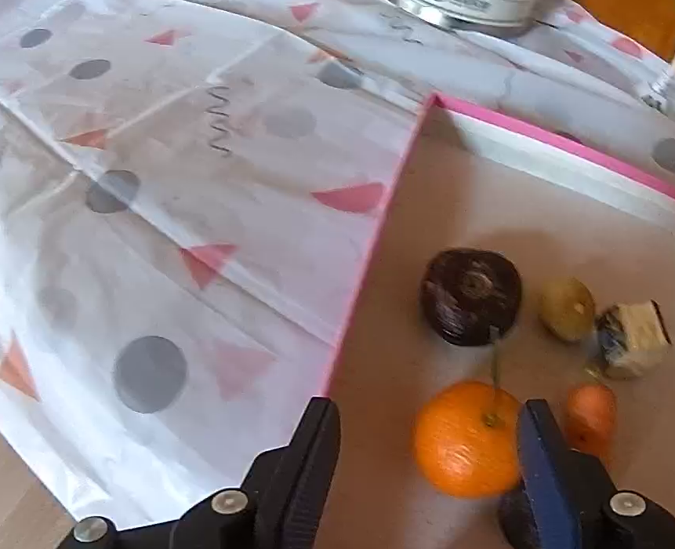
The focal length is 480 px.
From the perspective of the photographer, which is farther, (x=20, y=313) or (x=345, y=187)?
(x=345, y=187)

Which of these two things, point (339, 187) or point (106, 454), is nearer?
point (106, 454)

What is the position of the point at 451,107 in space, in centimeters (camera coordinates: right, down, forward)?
(6.3, -9.6, 25.8)

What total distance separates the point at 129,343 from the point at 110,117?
15.5 cm

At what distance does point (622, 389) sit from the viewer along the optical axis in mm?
188

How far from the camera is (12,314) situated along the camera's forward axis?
0.187 metres

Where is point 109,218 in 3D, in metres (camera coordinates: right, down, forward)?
(-0.111, -0.027, 0.213)

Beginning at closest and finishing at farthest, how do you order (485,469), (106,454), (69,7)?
(485,469)
(106,454)
(69,7)

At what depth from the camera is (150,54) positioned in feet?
1.011

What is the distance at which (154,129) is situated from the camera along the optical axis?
256 mm

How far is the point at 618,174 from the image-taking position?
0.250 meters

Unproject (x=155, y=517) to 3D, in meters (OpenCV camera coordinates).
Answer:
(-0.072, 0.089, 0.156)

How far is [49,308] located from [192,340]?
71 mm

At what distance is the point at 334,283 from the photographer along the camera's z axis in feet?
0.678

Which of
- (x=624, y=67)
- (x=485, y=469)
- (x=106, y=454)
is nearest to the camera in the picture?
(x=485, y=469)

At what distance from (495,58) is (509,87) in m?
0.036

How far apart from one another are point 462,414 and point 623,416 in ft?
0.316

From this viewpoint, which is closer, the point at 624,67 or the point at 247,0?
the point at 247,0

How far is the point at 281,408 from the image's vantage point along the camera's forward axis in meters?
0.172

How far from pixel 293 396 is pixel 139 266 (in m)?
0.089

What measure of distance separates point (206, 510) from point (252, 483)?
13 mm

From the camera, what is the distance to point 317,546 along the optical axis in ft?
0.465

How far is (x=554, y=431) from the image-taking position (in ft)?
0.297
